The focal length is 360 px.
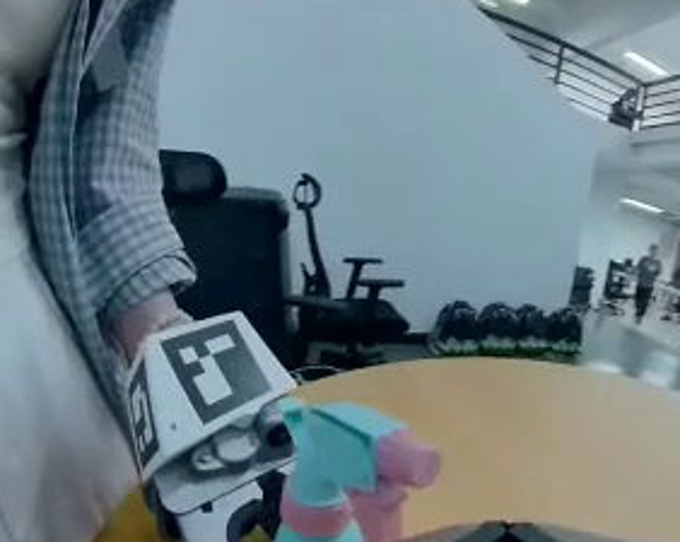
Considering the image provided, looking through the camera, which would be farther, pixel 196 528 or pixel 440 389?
pixel 440 389

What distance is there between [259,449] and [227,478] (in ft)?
0.078

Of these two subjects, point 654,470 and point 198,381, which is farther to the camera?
point 654,470

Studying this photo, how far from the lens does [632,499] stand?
26.2cm

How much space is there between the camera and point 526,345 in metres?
2.945

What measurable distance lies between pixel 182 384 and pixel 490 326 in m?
3.114

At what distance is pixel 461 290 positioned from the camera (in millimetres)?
3042

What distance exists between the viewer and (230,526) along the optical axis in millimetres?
180

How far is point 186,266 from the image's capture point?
322 mm

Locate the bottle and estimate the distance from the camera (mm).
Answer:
(317, 495), 144 mm

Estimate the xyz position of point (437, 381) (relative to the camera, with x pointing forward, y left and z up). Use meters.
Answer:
(0.614, -0.164, -0.195)

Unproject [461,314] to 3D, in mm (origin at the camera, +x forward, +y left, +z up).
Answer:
(2962, -999, -350)

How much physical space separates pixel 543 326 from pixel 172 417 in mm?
3408

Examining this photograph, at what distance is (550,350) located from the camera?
2915 millimetres

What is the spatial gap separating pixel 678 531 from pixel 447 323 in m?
2.813

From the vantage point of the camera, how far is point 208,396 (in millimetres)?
203

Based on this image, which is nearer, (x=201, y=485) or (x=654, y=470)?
(x=201, y=485)

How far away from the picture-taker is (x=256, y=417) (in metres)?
0.211
